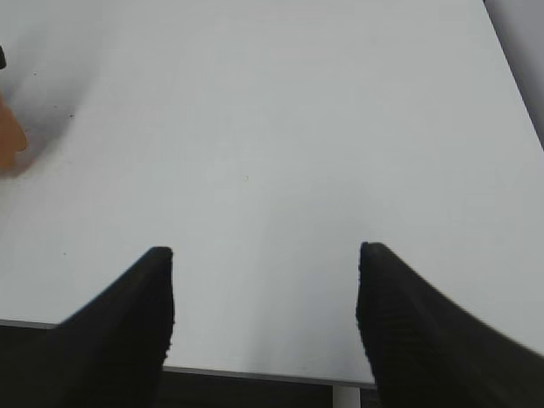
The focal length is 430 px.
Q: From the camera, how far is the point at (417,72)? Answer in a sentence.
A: Looking through the camera, the point at (417,72) is about 21.3 in away.
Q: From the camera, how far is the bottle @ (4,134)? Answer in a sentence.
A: Looking through the camera, the bottle @ (4,134) is about 15.3 in away.
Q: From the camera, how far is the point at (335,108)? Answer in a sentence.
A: Looking through the camera, the point at (335,108) is about 19.7 in away.
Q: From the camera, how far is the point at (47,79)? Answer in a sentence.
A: Looking through the camera, the point at (47,79) is about 20.5 in away.
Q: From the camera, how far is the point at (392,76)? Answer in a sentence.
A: Looking through the camera, the point at (392,76) is about 21.1 in away.
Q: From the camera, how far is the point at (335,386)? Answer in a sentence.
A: Looking through the camera, the point at (335,386) is about 14.0 in away.
